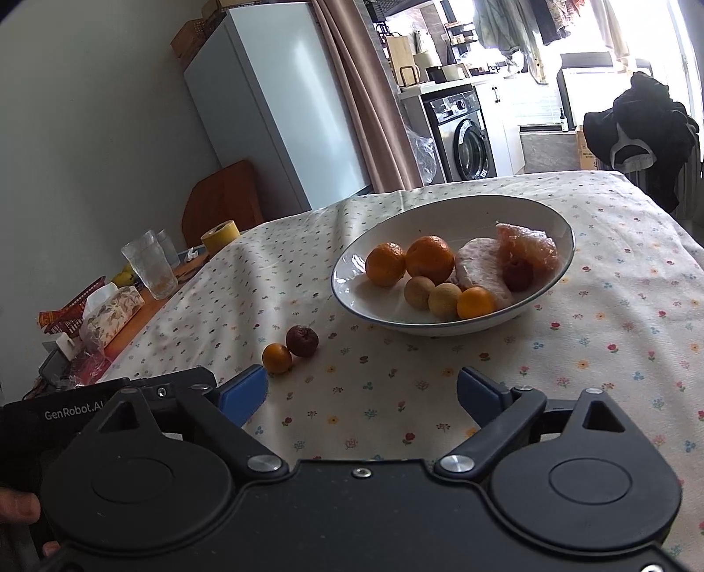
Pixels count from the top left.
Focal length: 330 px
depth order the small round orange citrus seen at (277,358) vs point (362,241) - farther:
point (362,241)
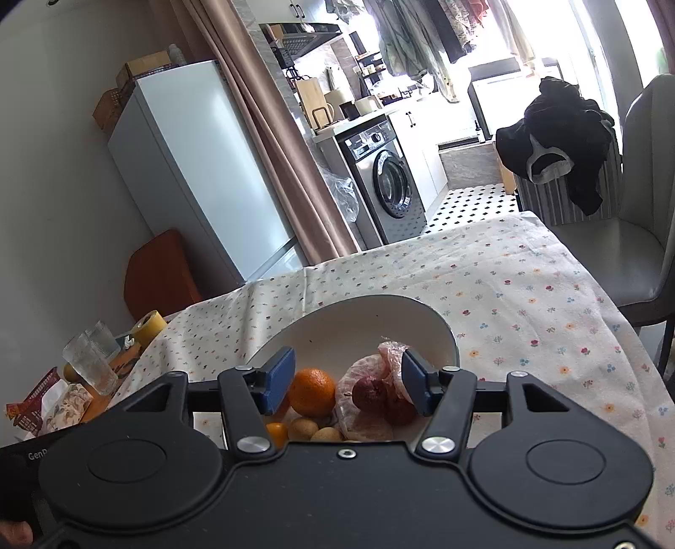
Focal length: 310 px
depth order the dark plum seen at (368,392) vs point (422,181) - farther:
point (422,181)
